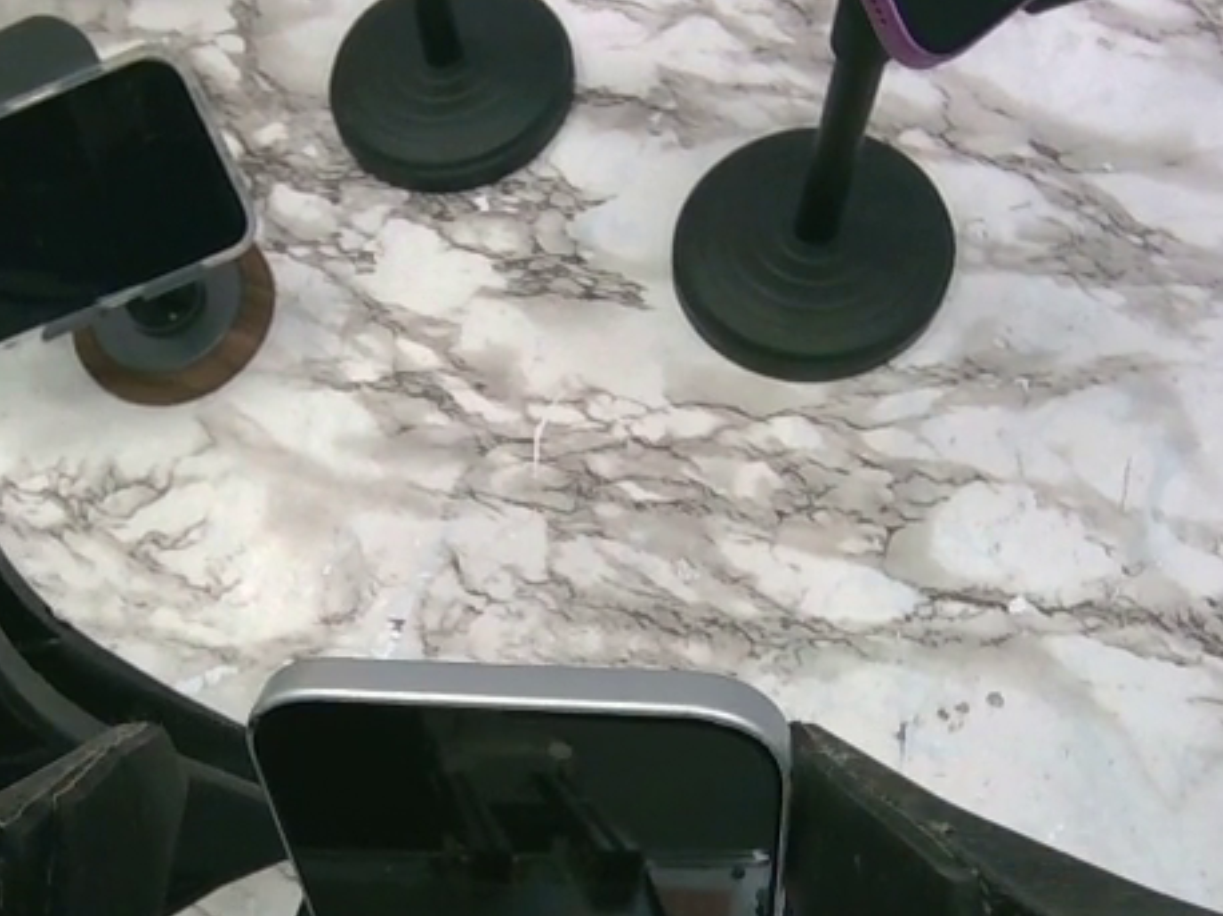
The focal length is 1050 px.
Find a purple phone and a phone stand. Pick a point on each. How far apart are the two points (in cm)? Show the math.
Purple phone: pixel (933, 12), depth ≈ 21.7 cm
Phone stand: pixel (818, 287), depth ≈ 41.2 cm
Offset in the image plane ≈ 3.3 cm
Depth offset = 41.2 - 21.7 = 19.5 cm
Distance = sqrt(offset in the image plane^2 + depth offset^2) = sqrt(3.3^2 + 19.5^2) = 19.8 cm
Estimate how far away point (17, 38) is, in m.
0.353
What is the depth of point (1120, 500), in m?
0.390
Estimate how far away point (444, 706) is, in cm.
13.0
